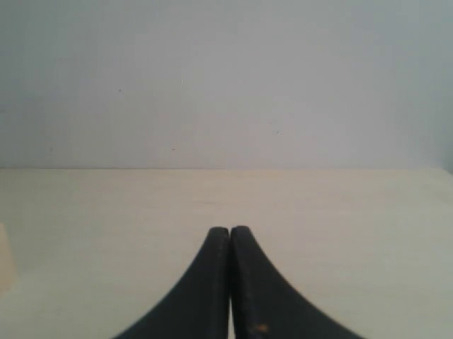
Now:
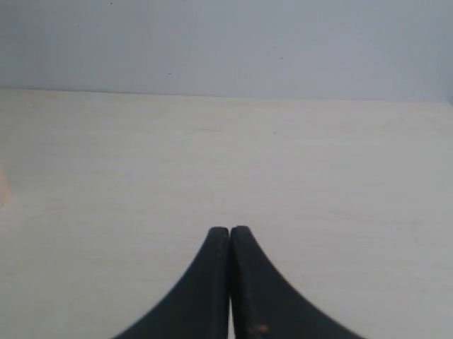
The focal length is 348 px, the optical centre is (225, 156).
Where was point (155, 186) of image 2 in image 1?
[158, 264]
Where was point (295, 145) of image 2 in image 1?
[295, 216]
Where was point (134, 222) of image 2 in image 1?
[138, 304]
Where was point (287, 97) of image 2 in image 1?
[285, 168]
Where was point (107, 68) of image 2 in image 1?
[115, 146]
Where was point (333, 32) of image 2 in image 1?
[324, 108]
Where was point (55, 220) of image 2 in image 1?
[59, 303]
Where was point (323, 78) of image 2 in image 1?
[318, 149]
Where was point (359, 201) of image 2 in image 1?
[363, 274]
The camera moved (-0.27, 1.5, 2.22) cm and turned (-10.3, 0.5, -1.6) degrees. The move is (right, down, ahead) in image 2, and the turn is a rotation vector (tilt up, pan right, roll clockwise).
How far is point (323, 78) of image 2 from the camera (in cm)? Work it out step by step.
Match in image 1: (318, 149)
Lens distortion: small
Corrected for the turn = (318, 149) rotated by (10.3, -0.5, 1.6) degrees = (318, 88)
Parallax in y = 88 - 78 = 10 px
Pixels from centre = 88 - 156 = -68 px
Depth = (focal length · move down - pixels from centre · move ahead) / parallax = (348 · 1.5 - (-68) · 2.22) / 10 = (522 - (-150.96)) / 10 = 672.96 / 10 = 67.3 cm
